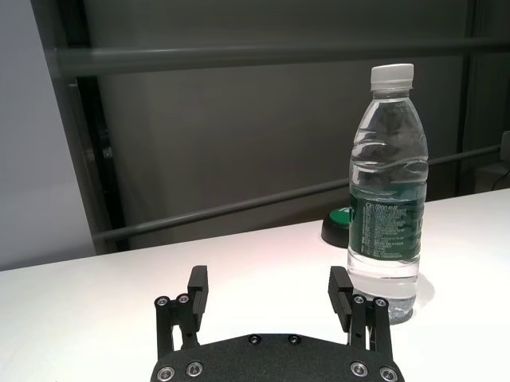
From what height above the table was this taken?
20.5 cm.
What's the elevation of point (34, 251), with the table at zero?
1.7 cm.
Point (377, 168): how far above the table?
14.7 cm.
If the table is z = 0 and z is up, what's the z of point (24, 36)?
30.8 cm.
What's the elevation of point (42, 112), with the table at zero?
21.5 cm.
